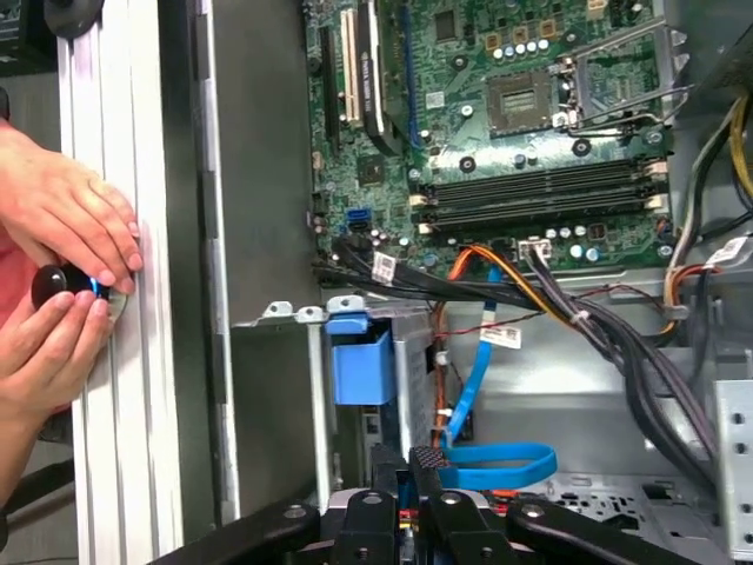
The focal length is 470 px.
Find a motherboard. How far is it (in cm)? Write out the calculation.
Location: (498, 124)
Edge pixels: (312, 138), (670, 134)
Size in pixels = √((670 - 312)² + (138 - 134)²) = 358 px
Actual size ≈ 24.9 cm
Depth = focal length · actual size / size in pixels = 470 · 24.9 / 358 = 32.7 cm
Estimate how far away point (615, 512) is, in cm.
28.1
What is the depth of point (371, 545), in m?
0.091
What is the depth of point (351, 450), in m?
0.211
